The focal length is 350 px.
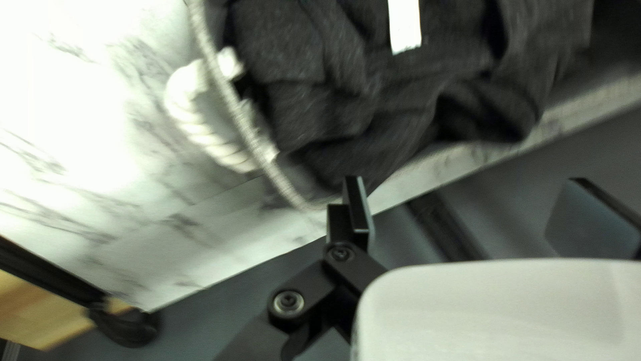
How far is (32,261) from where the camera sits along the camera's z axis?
38.0 cm

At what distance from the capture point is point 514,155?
0.503 m

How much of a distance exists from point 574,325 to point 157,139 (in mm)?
330

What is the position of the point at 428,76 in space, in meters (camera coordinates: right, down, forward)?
(0.080, -0.073, 0.239)

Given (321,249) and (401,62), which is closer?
(401,62)

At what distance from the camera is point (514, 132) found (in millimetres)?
250

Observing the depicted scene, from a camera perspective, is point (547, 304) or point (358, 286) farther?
point (358, 286)

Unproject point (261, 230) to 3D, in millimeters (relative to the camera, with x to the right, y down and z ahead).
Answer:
(-63, 61, 455)

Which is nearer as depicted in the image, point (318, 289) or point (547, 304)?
point (547, 304)

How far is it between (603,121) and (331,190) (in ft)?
1.496

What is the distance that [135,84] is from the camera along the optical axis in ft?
0.939

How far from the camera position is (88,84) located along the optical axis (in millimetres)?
277

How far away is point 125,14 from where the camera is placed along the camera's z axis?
251 millimetres

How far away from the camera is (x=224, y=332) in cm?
49.6

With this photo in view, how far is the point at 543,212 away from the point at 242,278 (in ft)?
1.358

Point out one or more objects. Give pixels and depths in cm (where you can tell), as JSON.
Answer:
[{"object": "rope handle", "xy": [211, 127]}, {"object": "sweatshirt", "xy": [373, 87], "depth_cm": 23.6}]

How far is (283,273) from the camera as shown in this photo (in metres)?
0.511

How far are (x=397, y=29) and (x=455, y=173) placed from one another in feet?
0.982
